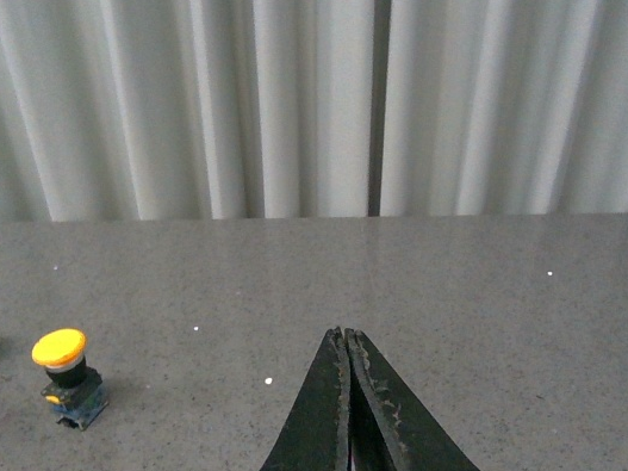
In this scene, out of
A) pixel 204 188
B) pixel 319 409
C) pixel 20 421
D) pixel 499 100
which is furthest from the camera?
pixel 204 188

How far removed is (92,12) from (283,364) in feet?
1.717

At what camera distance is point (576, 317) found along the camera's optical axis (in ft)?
1.645

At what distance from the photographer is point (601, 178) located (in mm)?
725

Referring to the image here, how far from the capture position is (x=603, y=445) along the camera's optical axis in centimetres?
36.3

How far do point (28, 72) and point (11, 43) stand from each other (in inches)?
1.50

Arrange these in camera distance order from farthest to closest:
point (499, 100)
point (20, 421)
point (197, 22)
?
point (499, 100) > point (197, 22) > point (20, 421)

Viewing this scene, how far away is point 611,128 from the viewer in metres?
0.688

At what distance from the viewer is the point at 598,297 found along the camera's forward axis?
53.4cm

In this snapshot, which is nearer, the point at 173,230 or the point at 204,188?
the point at 173,230

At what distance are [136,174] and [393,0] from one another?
426 mm

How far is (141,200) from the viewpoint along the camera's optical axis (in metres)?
0.711

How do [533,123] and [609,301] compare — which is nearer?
[609,301]

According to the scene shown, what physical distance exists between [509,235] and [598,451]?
352 millimetres

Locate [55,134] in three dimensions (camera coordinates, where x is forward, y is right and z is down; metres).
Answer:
(0.663, -0.374, -0.147)

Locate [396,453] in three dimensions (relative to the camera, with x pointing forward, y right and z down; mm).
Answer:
(64, 11, 30)

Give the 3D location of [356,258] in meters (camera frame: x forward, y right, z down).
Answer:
(0.609, 0.054, 0.029)

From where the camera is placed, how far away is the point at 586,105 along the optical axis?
2.217 ft

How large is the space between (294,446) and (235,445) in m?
0.325

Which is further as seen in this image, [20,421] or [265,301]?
[265,301]

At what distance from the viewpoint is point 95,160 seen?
0.712 metres

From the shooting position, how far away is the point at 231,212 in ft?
2.408

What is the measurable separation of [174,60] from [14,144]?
11.13 inches
